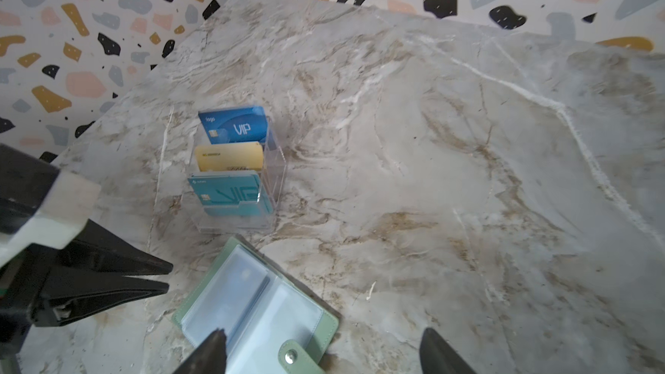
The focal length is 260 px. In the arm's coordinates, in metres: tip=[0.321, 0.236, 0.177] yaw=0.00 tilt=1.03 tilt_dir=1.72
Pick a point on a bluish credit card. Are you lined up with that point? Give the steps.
Bluish credit card: pixel (231, 125)
Spot straight below the gripper: (363, 355)
Offset right in the picture: about -0.134 m
Offset up in the picture: about 0.227 m
Picture right, in the arm's axes = (cos(yaw), sin(yaw)) = (cos(0.00), sin(0.00)) = (1.000, 0.000)
Picture up, in the arm's axes = (-sin(yaw), cos(yaw)) = (0.000, 1.000)
Move = offset right * picture right + offset up * picture up = -0.134 * (1.000, 0.000) + 0.227 * (0.000, 1.000) = (-0.134, 0.227) m
Target = tip + move = (0.321, 0.236) + (-0.134, 0.227) = (0.187, 0.463) m
Distance to move = sqrt((-0.134)^2 + 0.227^2) = 0.264 m
Lined up (within 0.02 m)? 0.264 >= 0.02, so no
